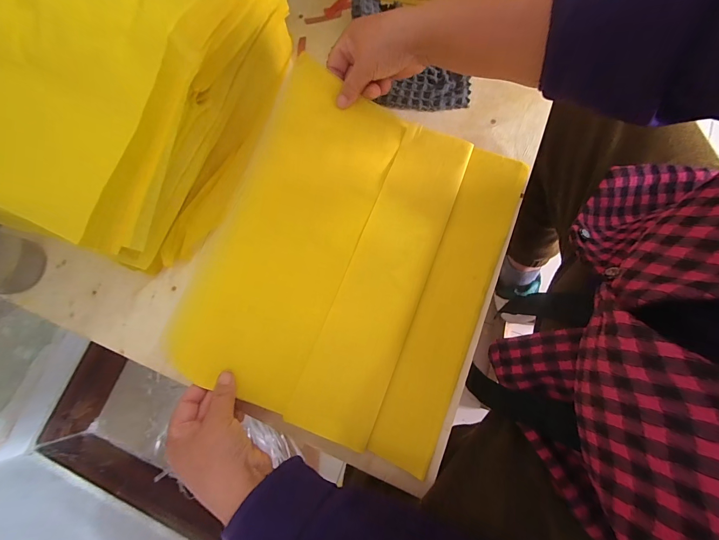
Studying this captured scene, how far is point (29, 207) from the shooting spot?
0.846 feet

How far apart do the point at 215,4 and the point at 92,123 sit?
0.518 ft

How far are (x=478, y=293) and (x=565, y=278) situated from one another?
0.111 meters

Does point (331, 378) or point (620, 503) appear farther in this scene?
point (331, 378)

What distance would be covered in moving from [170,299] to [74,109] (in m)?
0.206

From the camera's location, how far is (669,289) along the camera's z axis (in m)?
0.173

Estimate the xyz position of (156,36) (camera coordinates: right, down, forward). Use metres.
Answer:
(-0.175, -0.201, 0.262)

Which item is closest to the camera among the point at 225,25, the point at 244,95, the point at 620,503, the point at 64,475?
the point at 620,503

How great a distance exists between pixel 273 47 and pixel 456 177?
0.288m

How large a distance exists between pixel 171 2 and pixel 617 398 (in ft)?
1.520

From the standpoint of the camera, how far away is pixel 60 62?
10.73 inches

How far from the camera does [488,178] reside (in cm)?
35.7

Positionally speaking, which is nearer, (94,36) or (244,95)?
(94,36)

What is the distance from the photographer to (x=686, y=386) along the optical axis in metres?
0.150

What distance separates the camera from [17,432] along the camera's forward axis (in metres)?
0.609

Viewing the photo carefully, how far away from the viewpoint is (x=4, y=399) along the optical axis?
56.8cm

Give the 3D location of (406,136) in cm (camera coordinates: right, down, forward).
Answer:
(5.7, -16.1, 36.5)

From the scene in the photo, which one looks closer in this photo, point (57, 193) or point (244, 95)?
point (57, 193)

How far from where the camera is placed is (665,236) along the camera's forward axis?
20.7 cm

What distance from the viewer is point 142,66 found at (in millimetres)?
263

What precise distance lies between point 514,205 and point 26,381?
2.992 ft

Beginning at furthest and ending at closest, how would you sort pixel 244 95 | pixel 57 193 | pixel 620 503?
pixel 244 95 > pixel 57 193 > pixel 620 503

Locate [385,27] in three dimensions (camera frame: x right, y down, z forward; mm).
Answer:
(25, -229, 286)
